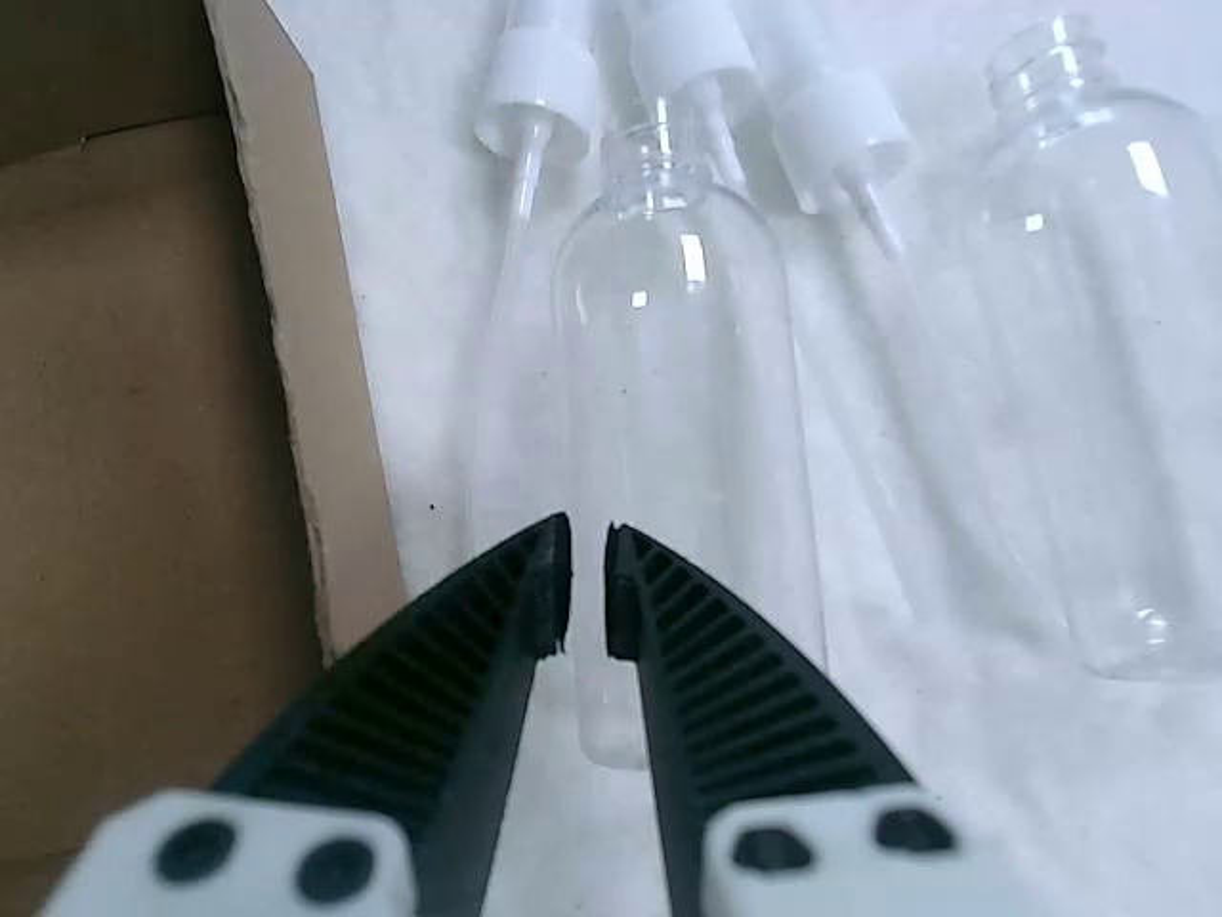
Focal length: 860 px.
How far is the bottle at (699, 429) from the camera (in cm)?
17.7
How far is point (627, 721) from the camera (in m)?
0.168
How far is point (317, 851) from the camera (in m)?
0.072
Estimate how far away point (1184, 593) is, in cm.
16.5
